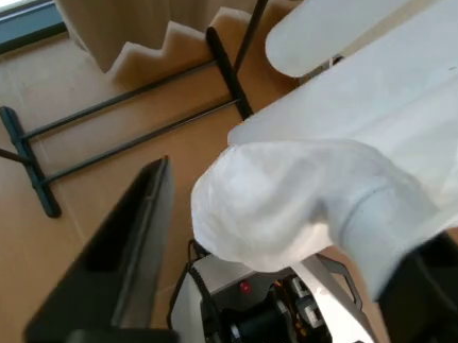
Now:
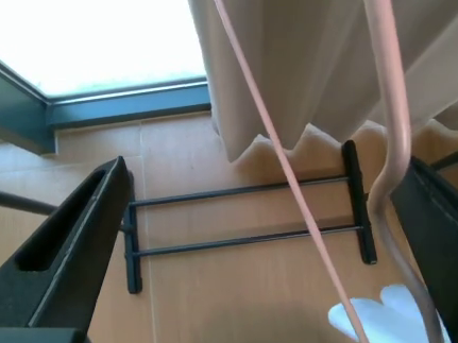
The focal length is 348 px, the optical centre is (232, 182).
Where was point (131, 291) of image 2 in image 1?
[50, 215]
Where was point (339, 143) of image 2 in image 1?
[202, 33]
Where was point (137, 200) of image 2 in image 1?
[26, 132]
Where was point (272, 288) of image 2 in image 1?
[178, 173]
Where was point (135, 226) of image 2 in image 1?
[33, 157]
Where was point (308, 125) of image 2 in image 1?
[170, 23]
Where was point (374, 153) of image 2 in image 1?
[233, 34]
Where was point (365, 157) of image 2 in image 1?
[226, 39]
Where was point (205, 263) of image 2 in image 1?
[113, 171]
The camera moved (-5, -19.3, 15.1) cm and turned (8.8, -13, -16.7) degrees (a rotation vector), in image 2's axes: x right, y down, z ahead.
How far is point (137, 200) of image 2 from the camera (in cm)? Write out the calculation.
In image 1: (26, 132)
Lens distortion: small
Without the rotation = (26, 132) rotated by (-8.8, 13, 16.7) degrees = (136, 147)
Shift in y = 147 - 200 = -53 px
Pixels from centre = 147 - 182 = -35 px
Depth = (focal length · move down - pixels from centre · move ahead) / shift = (348 · (-19.3) - (-35) · 15.1) / (-53) = (-6716.4 - (-528.5)) / (-53) = -6187.9 / (-53) = 116.8 cm
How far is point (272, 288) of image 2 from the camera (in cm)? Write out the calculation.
In image 1: (178, 173)
Lens distortion: small
Without the rotation = (178, 173) rotated by (-8.8, 13, 16.7) degrees = (253, 222)
Shift in y = 222 - 288 = -66 px
Pixels from centre = 222 - 182 = 40 px
Depth = (focal length · move down - pixels from centre · move ahead) / shift = (348 · (-19.3) - 40 · 15.1) / (-66) = (-6716.4 - 604) / (-66) = -7320.4 / (-66) = 110.9 cm
